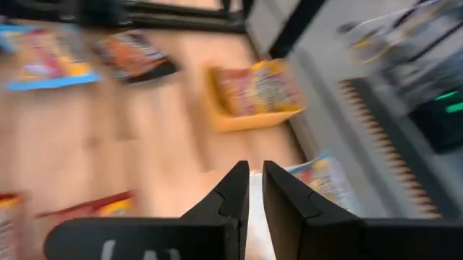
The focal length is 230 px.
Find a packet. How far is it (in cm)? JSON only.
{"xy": [139, 62], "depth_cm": 44.9}
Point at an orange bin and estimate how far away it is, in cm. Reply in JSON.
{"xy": [227, 123], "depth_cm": 44.6}
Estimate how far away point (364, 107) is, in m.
2.20
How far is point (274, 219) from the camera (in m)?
0.09
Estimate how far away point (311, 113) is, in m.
1.90
